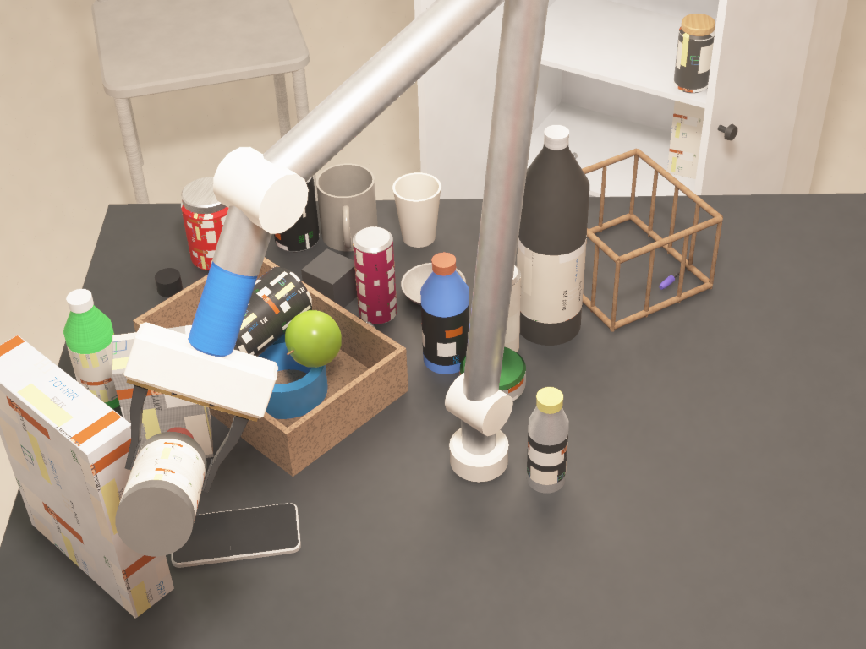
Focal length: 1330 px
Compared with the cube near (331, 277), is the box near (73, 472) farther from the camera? Nope.
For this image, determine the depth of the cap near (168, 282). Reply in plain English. Close to 1.85 m.
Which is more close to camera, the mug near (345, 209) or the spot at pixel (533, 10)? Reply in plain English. The spot at pixel (533, 10) is nearer.
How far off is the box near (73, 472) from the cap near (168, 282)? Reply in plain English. ~0.55 m
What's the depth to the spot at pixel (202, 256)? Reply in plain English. Estimated at 1.88 m.
